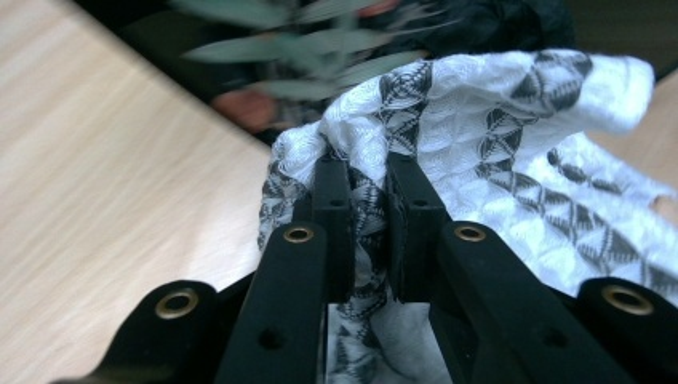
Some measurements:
Find the depth of the spot at pixel (469, 181).
A: 0.04 m
B: 0.07 m
C: 0.11 m
D: 0.03 m
Answer: C
How far from the camera would you say the spot at pixel (643, 247) is?
A: 0.18 m
B: 0.09 m
C: 0.05 m
D: 0.35 m
Answer: B
Along the viewing direction, how far away is the spot at pixel (397, 172)?
A: 0.05 m
B: 0.10 m
Answer: B
For my depth test, please say which of the spot at pixel (306, 264) and the spot at pixel (462, 207) is the farther object.
A: the spot at pixel (462, 207)
B: the spot at pixel (306, 264)
Answer: A
From the spot at pixel (397, 172), how far is the spot at pixel (462, 207)?
A: 0.03 m
B: 0.05 m
Answer: A
How far away does the spot at pixel (202, 336) sit from the point where this was shot?
Answer: 0.05 m
Can you tell how far the spot at pixel (563, 146) is from the camera?
A: 0.19 m
B: 0.04 m
C: 0.11 m
D: 0.07 m
Answer: C
How far do you reckon the spot at pixel (563, 146) is from the spot at pixel (469, 181)?
A: 0.13 m
B: 0.03 m
C: 0.02 m
D: 0.07 m
Answer: B
